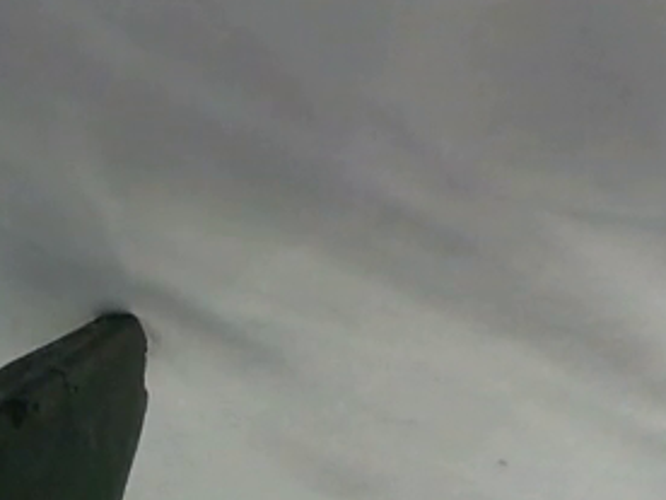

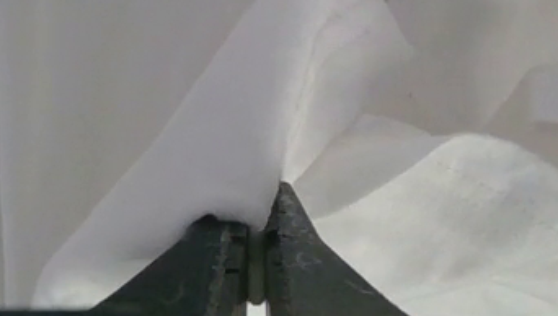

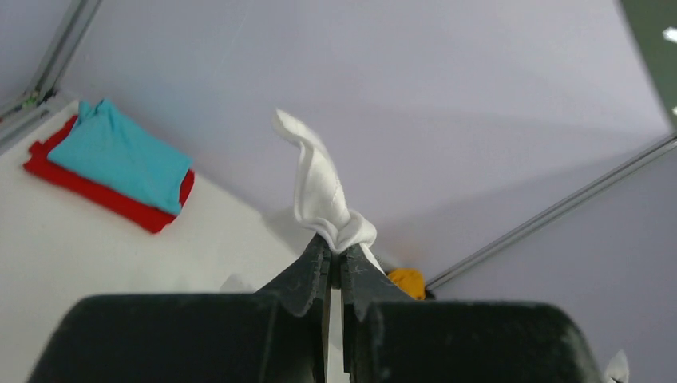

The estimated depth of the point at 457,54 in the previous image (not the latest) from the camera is 272 millimetres.
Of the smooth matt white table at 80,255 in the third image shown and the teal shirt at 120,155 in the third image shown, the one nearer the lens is the smooth matt white table.
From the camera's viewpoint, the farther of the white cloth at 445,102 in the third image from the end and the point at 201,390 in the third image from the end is the point at 201,390 in the third image from the end.
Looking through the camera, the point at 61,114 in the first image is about 142 millimetres away.
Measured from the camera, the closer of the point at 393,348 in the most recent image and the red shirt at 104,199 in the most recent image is the point at 393,348 in the most recent image.
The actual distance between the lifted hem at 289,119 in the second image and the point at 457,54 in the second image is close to 145 millimetres.
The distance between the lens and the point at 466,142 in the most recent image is 862 millimetres.
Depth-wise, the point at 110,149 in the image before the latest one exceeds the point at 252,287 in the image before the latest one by 126 millimetres.
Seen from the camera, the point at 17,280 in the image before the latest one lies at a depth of 258 millimetres.
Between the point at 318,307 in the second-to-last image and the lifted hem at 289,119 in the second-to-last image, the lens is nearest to the point at 318,307 in the second-to-last image.
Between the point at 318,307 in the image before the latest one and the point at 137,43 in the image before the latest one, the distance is 166 millimetres.
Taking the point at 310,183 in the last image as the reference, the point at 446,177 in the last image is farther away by 784 millimetres.
